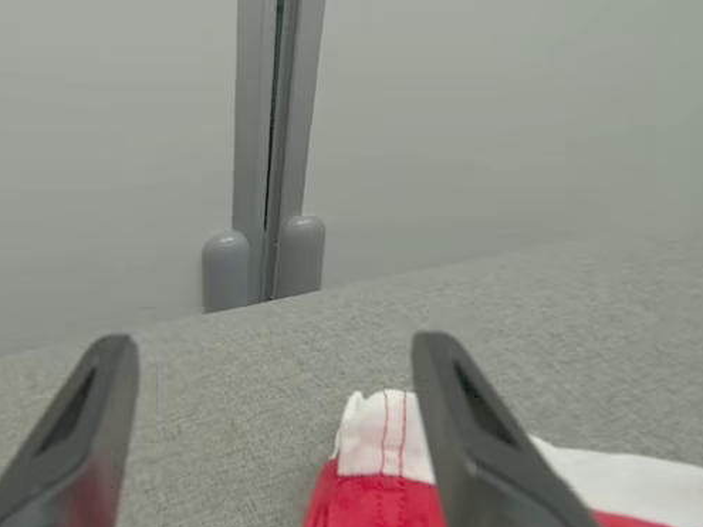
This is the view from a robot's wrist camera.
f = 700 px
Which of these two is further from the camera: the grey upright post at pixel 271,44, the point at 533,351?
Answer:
the grey upright post at pixel 271,44
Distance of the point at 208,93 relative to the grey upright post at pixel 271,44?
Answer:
~5.7 cm
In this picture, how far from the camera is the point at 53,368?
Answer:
~23.9 cm
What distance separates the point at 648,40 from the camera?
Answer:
~67.3 cm
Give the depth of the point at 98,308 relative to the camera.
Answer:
~53.4 cm
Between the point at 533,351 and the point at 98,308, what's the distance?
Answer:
~38.1 cm
